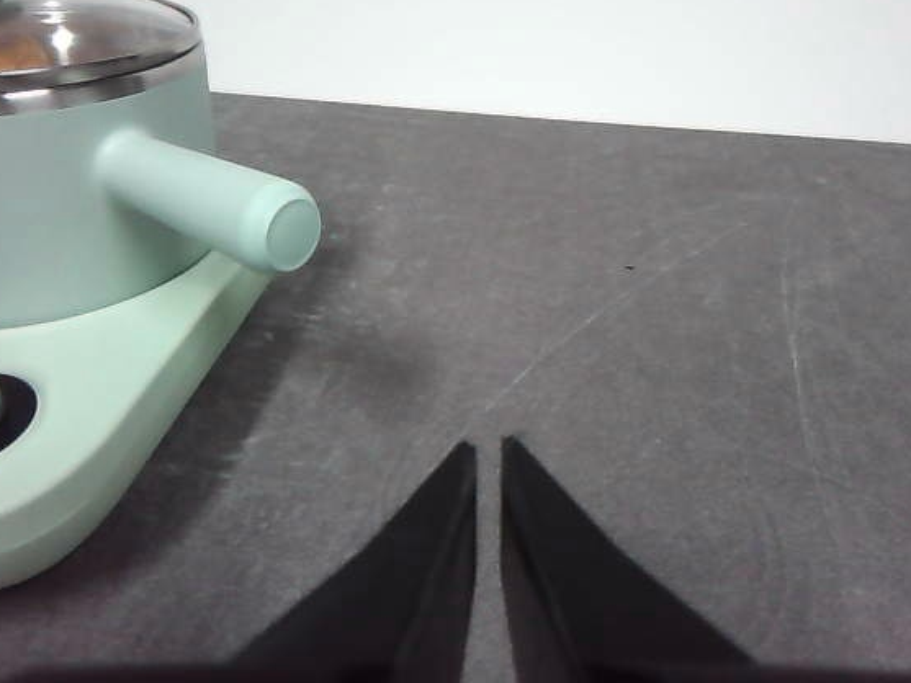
(1) The pot handle less wide than 0.6 inches? Return a boolean.
Solution: false
(2) Tell me how far into the scene the steamer sits, measured from the camera. A rough figure will do. Write numbers in words.
Solution: ten inches
